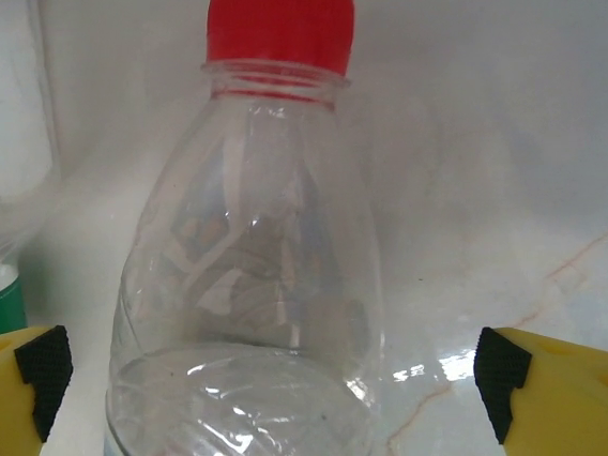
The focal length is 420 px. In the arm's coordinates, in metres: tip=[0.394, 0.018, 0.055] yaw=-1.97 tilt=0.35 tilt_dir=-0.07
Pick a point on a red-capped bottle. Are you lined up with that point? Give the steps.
Red-capped bottle: pixel (248, 263)
Going straight down, the gripper lands at: (284, 302)
Gap right in the image ≈ -0.010 m
Gap up in the image ≈ 0.011 m
Image right, in the arm's axes = (cos(yaw), sin(yaw)) = (cos(-1.97), sin(-1.97)) = (-0.389, -0.921)
Image up, in the arm's axes = (-sin(yaw), cos(yaw)) = (0.921, -0.389)
Move = gap right × image right + gap up × image up = -0.010 × (-0.389, -0.921) + 0.011 × (0.921, -0.389) = (0.014, 0.005) m
New position = tip + move = (0.394, 0.018) + (0.014, 0.005) = (0.408, 0.023) m
Distance to move = √(0.014² + 0.005²) = 0.015 m
Lined up (within 0.02 m)? 0.015 < 0.02, so yes
